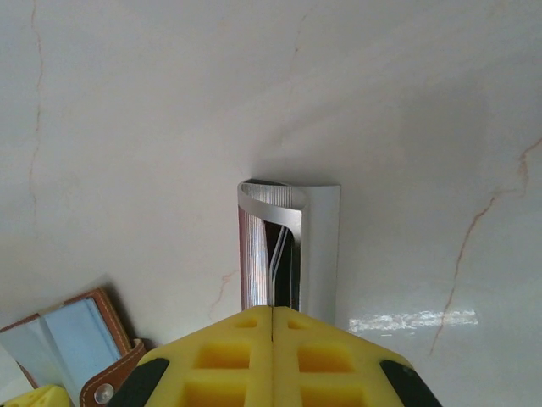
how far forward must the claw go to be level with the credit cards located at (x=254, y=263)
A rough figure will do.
Estimated 2 in.
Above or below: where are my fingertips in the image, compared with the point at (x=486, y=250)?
The fingertips appear below the point at (x=486, y=250) in the image.
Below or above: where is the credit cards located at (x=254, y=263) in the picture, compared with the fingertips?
The credit cards located at (x=254, y=263) appears above the fingertips in the picture.
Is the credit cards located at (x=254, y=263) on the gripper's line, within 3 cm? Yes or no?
yes
